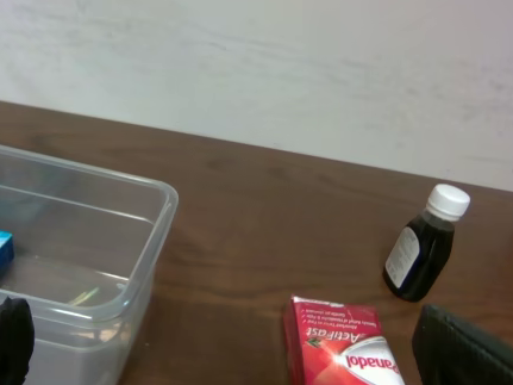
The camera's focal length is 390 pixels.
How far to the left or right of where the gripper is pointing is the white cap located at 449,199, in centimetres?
19.1 cm to the right.
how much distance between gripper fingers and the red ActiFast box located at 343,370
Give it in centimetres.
18.9 cm.
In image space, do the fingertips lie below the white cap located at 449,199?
Yes.
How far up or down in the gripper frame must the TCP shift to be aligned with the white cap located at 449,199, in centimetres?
7.1 cm down.
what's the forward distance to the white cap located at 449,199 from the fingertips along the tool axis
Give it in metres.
0.224 m.
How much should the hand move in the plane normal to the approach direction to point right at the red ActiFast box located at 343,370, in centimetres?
7.7 cm to the right, then 13.6 cm down.
